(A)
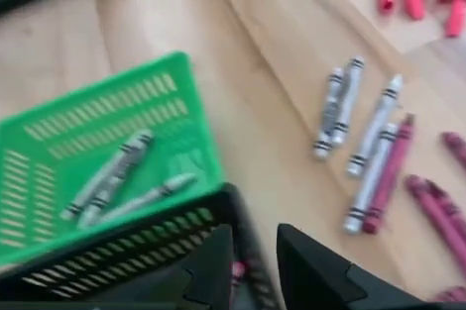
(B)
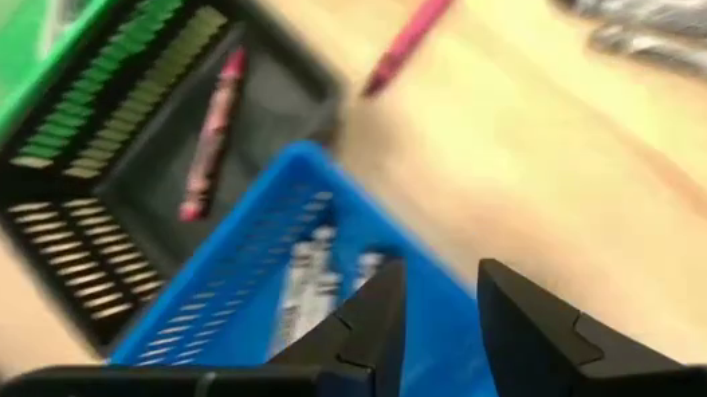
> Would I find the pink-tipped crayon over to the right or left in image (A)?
Right
